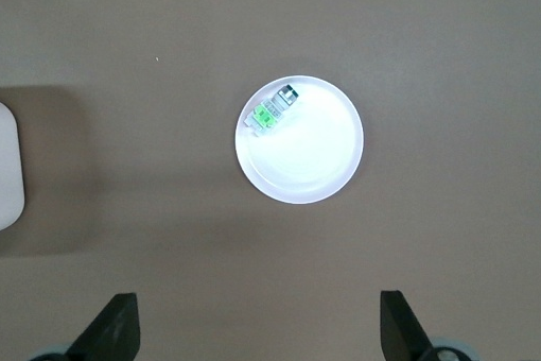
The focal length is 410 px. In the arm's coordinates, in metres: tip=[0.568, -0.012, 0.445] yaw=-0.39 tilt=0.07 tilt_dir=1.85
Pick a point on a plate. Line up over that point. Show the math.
Plate: pixel (299, 164)
Where the gripper would land: (289, 171)
Error right in the image: about 0.015 m
Error up in the image: about 0.011 m
Image right, in the arm's axes = (cos(yaw), sin(yaw)) = (cos(-0.39), sin(-0.39)) = (0.925, -0.380)
Image up, in the arm's axes = (-sin(yaw), cos(yaw)) = (0.380, 0.925)
Move = error right * image right + error up * image up = 0.015 * (0.925, -0.380) + 0.011 * (0.380, 0.925) = (0.018, 0.004) m
New position = tip + move = (0.568, -0.012) + (0.018, 0.004) = (0.586, -0.008) m
Distance to move = sqrt(0.018^2 + 0.004^2) = 0.018 m
Lined up before moving (within 0.02 m)? 0.018 < 0.02, so yes
